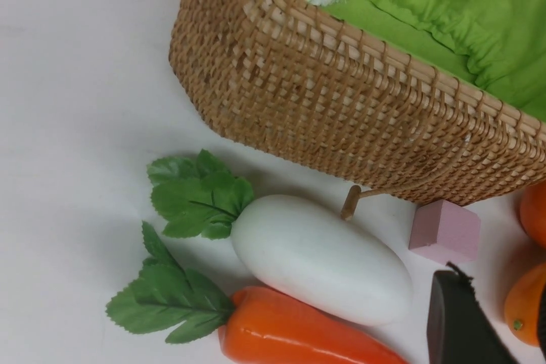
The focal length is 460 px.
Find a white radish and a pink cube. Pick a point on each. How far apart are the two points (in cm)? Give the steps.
White radish: at (309, 253), depth ≈ 26.2 cm
Pink cube: at (443, 240), depth ≈ 32.6 cm
Difference in the image plane ≈ 9.3 cm
Depth difference = 32.6 - 26.2 = 6.4 cm
Straight-line distance = √(difference in the image plane² + depth difference²) = √(9.3² + 6.4²) = 11.3 cm
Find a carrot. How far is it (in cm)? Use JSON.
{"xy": [277, 331], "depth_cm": 25.2}
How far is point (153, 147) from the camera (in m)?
0.291
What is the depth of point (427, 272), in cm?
35.6
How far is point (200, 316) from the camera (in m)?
0.243
